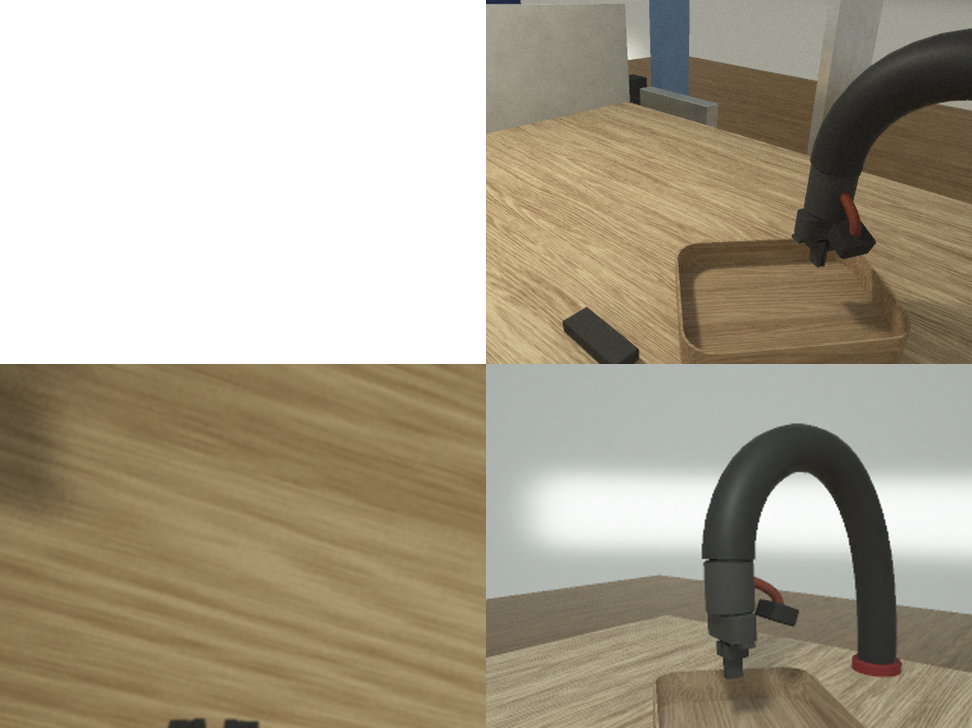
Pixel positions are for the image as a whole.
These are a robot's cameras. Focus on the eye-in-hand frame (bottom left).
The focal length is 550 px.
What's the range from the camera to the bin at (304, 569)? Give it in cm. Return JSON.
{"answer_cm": 14.6}
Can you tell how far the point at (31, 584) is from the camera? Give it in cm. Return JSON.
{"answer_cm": 14.9}
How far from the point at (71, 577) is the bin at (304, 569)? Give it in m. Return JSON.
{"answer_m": 0.061}
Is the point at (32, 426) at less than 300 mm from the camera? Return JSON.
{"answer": true}
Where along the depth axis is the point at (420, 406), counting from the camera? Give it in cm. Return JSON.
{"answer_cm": 13.4}
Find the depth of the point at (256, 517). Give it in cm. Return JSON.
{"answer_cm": 14.3}
